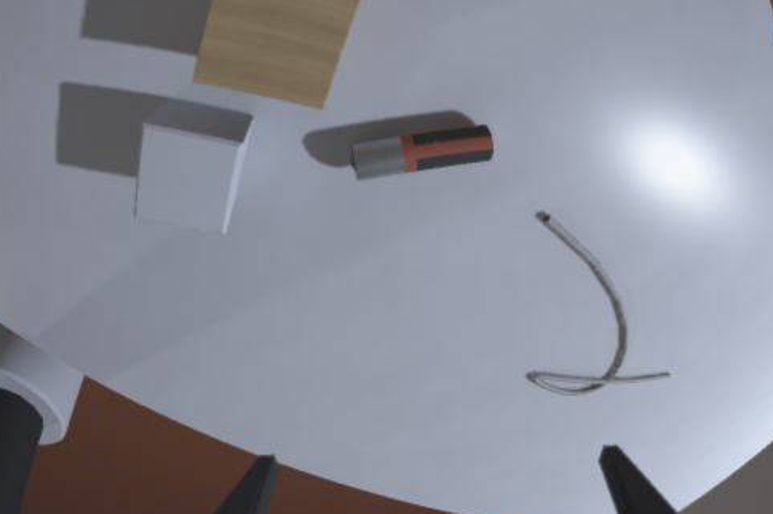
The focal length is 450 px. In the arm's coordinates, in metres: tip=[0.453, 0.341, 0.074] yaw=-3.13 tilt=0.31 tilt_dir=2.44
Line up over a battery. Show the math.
Battery: at (422, 150)
Where the gripper would land: (358, 184)
Error right in the image ≈ 0.029 m
Error up in the image ≈ 0.021 m
Image right, in the arm's axes = (cos(yaw), sin(yaw)) = (cos(-3.13), sin(-3.13)) = (-1.000, -0.012)
Image up, in the arm's axes = (-sin(yaw), cos(yaw)) = (0.012, -1.000)
Move = error right × image right + error up × image up = 0.029 × (-1.000, -0.012) + 0.021 × (0.012, -1.000) = (-0.029, -0.021) m
New position = tip + move = (0.453, 0.341) + (-0.029, -0.021) = (0.424, 0.320) m
Length of the move = √((-0.029)² + (-0.021)²) = 0.036 m
Lined up to begin with (within 0.02 m)? 0.036 ≥ 0.02, so no
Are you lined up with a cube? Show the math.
Cube: at (277, 27)
Where the gripper would land: (358, 184)
Error right in the image ≈ -0.024 m
Error up in the image ≈ 0.084 m
Image right, in the arm's axes = (cos(yaw), sin(yaw)) = (cos(-3.13), sin(-3.13)) = (-1.000, -0.012)
Image up, in the arm's axes = (-sin(yaw), cos(yaw)) = (0.012, -1.000)
Move = error right × image right + error up × image up = -0.024 × (-1.000, -0.012) + 0.084 × (0.012, -1.000) = (0.025, -0.084) m
New position = tip + move = (0.453, 0.341) + (0.025, -0.084) = (0.478, 0.257) m
Length of the move = √(0.025² + (-0.084)²) = 0.088 m
Lined up (within 0.02 m)? 0.088 ≥ 0.02, so no
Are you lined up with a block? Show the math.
Block: at (190, 165)
Where the gripper would land: (358, 184)
Error right in the image ≈ -0.066 m
Error up in the image ≈ 0.040 m
Image right, in the arm's axes = (cos(yaw), sin(yaw)) = (cos(-3.13), sin(-3.13)) = (-1.000, -0.012)
Image up, in the arm's axes = (-sin(yaw), cos(yaw)) = (0.012, -1.000)
Move = error right × image right + error up × image up = -0.066 × (-1.000, -0.012) + 0.040 × (0.012, -1.000) = (0.066, -0.039) m
New position = tip + move = (0.453, 0.341) + (0.066, -0.039) = (0.519, 0.302) m
Length of the move = √(0.066² + (-0.039)²) = 0.077 m
Lined up (within 0.02 m)? 0.077 ≥ 0.02, so no
